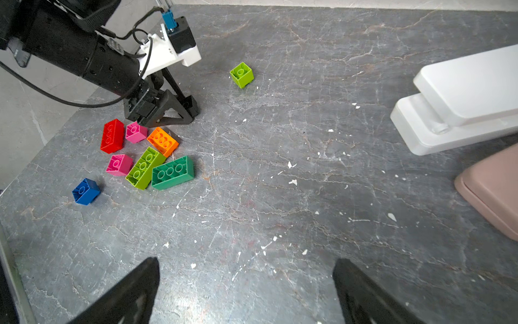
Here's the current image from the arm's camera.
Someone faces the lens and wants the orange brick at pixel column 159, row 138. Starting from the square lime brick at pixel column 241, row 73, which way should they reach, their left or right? Right
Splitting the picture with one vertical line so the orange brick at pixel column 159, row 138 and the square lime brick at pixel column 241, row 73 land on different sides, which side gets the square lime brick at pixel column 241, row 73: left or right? Right
